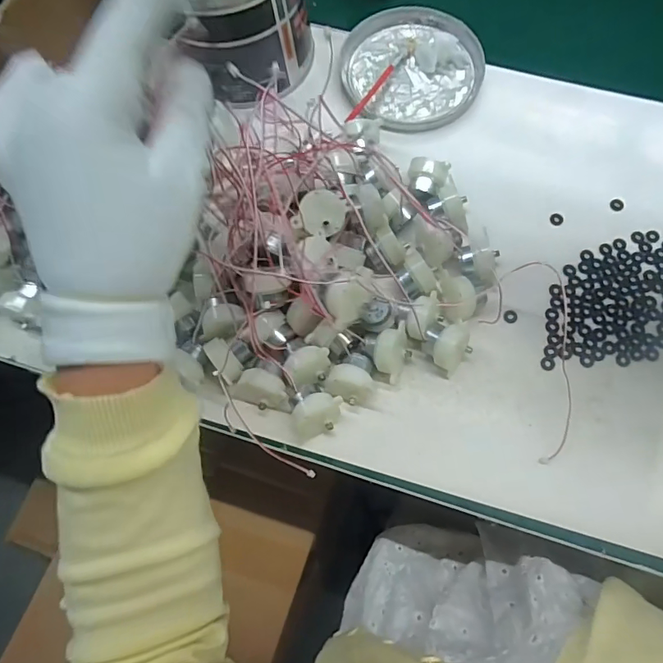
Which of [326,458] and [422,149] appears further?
[422,149]

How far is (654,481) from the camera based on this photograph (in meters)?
0.292

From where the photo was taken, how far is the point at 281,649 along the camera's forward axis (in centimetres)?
48.3

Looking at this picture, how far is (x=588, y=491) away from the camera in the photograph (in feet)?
0.961

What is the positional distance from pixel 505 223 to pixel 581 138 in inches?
4.20

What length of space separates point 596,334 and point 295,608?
42.2 cm

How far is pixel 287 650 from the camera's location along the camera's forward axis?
482 millimetres

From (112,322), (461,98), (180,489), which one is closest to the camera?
(112,322)

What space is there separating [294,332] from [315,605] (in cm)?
34.1

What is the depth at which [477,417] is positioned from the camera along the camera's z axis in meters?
0.320

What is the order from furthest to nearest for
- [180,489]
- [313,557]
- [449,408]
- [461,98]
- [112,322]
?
[313,557] → [461,98] → [449,408] → [180,489] → [112,322]

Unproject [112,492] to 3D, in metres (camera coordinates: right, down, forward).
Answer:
(-0.098, 0.074, 0.220)

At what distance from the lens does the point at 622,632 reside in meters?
0.229

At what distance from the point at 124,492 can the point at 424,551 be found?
0.322 metres

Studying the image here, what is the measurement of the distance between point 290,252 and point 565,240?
0.733ft

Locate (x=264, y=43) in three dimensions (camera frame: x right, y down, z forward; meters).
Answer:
(-0.052, -0.237, 0.394)

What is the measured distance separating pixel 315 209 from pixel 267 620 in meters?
0.454

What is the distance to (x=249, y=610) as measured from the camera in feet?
1.699

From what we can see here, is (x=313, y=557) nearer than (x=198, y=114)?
No

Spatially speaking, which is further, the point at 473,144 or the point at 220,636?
the point at 473,144

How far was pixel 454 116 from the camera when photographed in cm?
40.7

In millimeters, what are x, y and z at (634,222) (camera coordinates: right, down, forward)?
(252, -90, 355)

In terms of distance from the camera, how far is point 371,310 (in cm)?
32.9
